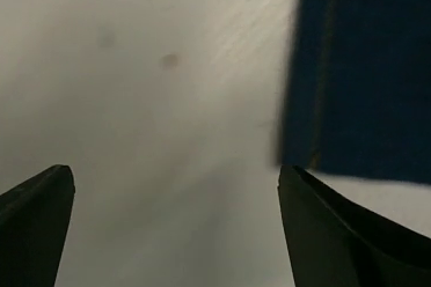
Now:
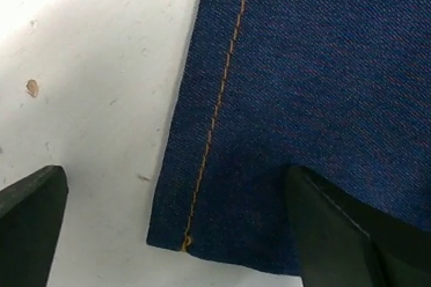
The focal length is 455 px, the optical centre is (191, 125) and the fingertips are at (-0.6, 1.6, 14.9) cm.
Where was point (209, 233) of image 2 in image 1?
[338, 145]
